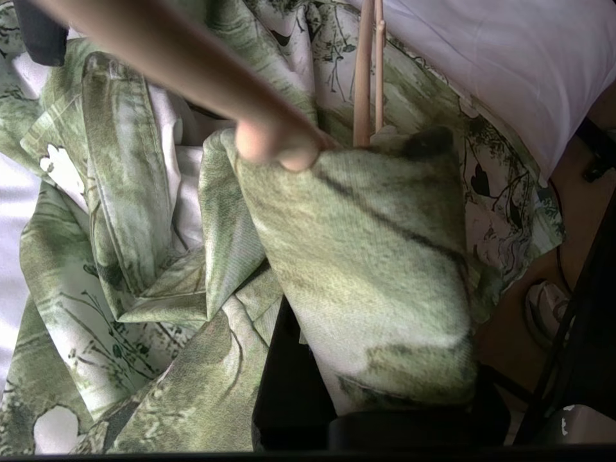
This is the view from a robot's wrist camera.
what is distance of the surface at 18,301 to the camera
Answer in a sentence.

The range from the camera to the surface at 18,301 is 21.5 cm.

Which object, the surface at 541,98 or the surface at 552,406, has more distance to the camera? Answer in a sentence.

In this photo, of the surface at 541,98 and the surface at 552,406, the more distant one is the surface at 541,98.

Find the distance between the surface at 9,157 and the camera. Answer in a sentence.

The surface at 9,157 is at a depth of 22.8 cm.

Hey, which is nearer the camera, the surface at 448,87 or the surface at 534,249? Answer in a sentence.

Of the surface at 448,87 and the surface at 534,249, the shallower in depth is the surface at 448,87.

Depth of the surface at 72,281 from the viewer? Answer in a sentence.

The estimated depth of the surface at 72,281 from the camera is 20.1 cm.

